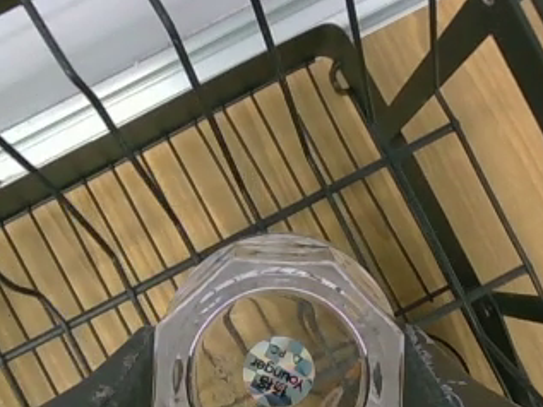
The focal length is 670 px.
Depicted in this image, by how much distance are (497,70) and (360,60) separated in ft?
0.344

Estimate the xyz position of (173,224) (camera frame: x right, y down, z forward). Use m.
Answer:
(-0.056, 0.013, 0.387)

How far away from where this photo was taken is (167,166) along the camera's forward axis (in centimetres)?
39.0

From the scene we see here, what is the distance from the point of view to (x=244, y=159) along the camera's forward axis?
391 millimetres

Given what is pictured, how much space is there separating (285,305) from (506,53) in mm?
93

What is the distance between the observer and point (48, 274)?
1.271 ft

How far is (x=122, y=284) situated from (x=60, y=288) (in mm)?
37

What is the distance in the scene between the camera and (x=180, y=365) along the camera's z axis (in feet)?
0.422

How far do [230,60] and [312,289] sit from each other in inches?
12.97

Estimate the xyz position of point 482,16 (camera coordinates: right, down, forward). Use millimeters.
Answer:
(55, -49, 179)

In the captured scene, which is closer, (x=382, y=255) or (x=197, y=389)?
(x=197, y=389)

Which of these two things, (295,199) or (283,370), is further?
(295,199)

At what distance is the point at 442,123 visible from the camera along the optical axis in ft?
1.315

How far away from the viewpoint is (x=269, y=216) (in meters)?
0.373

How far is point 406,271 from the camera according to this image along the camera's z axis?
38.6cm

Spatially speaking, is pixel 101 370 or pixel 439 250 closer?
pixel 101 370

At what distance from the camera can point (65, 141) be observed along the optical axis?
436 millimetres
